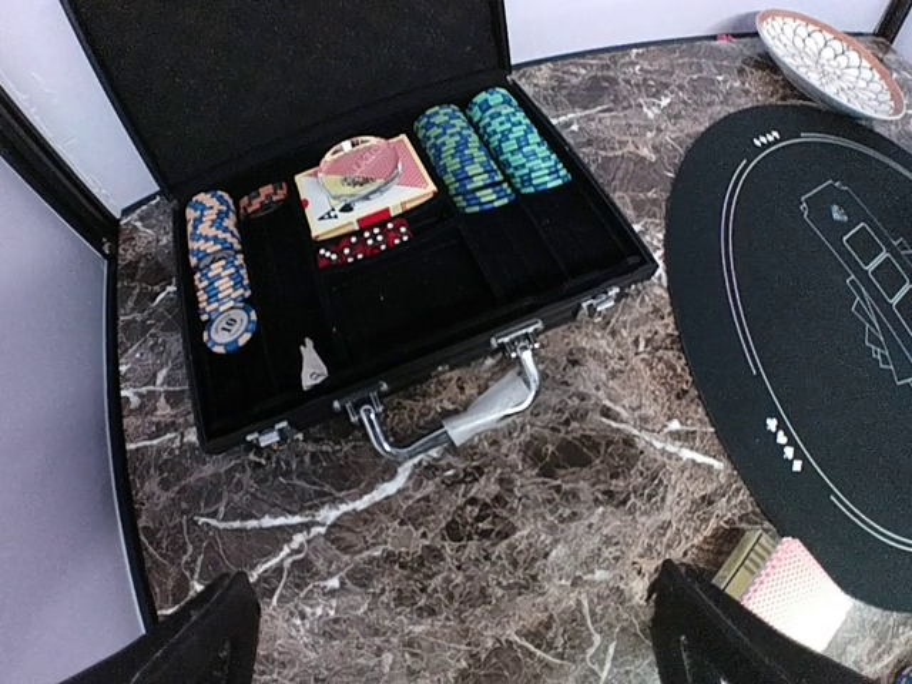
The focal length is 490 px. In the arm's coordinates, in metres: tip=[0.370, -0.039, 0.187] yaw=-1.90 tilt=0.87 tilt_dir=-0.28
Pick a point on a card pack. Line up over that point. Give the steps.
Card pack: at (331, 220)
Going straight down, the gripper lands at: (472, 578)
Offset right in the picture ≈ -0.086 m
Offset up in the picture ≈ 0.223 m
Picture right, in the arm's axes = (cos(yaw), sin(yaw)) = (cos(-1.90), sin(-1.90)) = (-0.323, -0.946)
Picture up, in the arm's axes = (-sin(yaw), cos(yaw)) = (0.946, -0.323)
Move = offset right × picture right + offset up × picture up = -0.086 × (-0.323, -0.946) + 0.223 × (0.946, -0.323) = (0.239, 0.009) m
Target = tip + move = (0.370, -0.039) + (0.239, 0.009) = (0.609, -0.030) m
Distance to move = √(0.239² + 0.009²) = 0.239 m
Already lined up (within 0.02 m)? 0.239 ≥ 0.02, so no
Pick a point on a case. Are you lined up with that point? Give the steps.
Case: at (428, 342)
Going straight down, the gripper lands at: (472, 578)
Offset right in the picture ≈ -0.020 m
Offset up in the picture ≈ 0.125 m
Picture right, in the arm's axes = (cos(yaw), sin(yaw)) = (cos(-1.90), sin(-1.90)) = (-0.323, -0.946)
Picture up, in the arm's axes = (-sin(yaw), cos(yaw)) = (0.946, -0.323)
Move = offset right × picture right + offset up × picture up = -0.020 × (-0.323, -0.946) + 0.125 × (0.946, -0.323) = (0.125, -0.021) m
Target = tip + move = (0.370, -0.039) + (0.125, -0.021) = (0.495, -0.060) m
Distance to move = √(0.125² + (-0.021)²) = 0.127 m
Lined up (within 0.02 m)? 0.127 ≥ 0.02, so no
